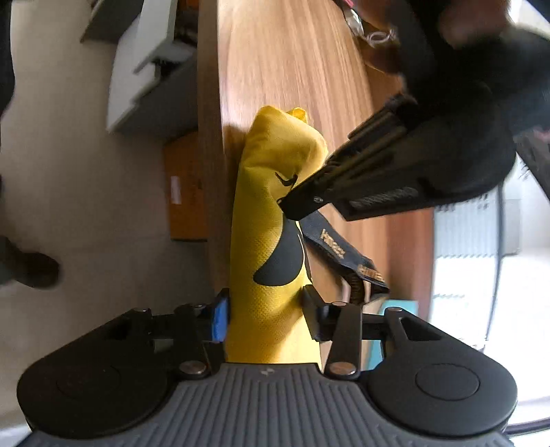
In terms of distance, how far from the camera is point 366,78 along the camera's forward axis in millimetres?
611

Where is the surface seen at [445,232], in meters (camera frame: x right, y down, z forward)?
(0.495, 0.005, 0.600)

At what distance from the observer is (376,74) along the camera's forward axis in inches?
23.50

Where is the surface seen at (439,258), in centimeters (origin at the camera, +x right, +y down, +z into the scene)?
(49.0, 7.7, 62.0)

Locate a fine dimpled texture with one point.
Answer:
[264,309]

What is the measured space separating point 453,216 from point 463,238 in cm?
7.1

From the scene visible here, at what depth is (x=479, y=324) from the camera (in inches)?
21.18

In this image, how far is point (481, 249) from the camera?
532mm

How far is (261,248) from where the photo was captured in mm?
176

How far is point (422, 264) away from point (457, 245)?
0.122 metres

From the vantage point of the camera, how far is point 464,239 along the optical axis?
56.6 cm

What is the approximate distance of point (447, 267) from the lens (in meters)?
0.606

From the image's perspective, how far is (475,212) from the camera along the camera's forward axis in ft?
1.753
